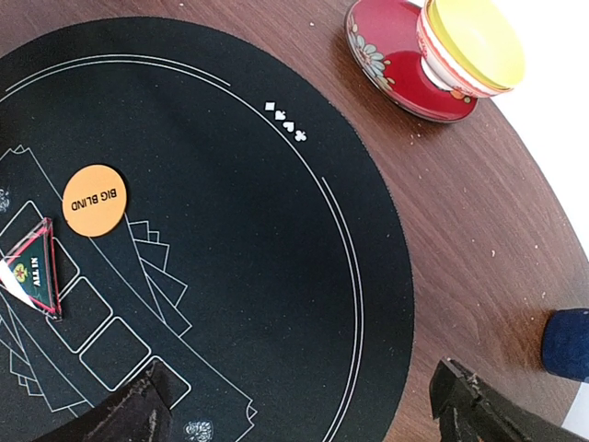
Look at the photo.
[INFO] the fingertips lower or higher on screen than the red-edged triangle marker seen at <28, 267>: lower
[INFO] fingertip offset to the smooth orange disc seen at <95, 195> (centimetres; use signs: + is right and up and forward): -13.8, 3.0, 10.6
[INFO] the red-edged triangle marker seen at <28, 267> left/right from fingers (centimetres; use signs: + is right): -18.6
